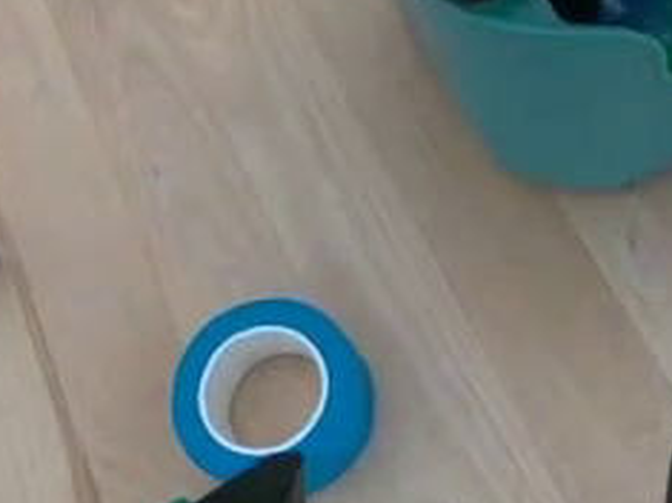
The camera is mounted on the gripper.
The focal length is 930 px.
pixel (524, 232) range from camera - 32 cm.
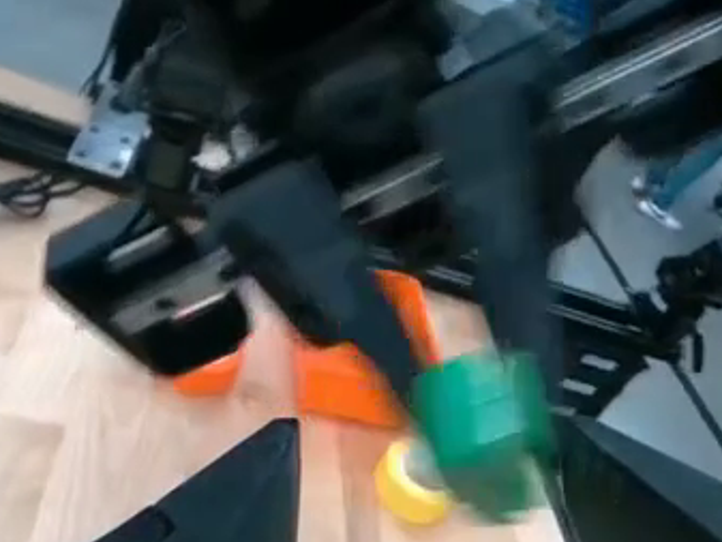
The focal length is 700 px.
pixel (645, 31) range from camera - 17 cm.
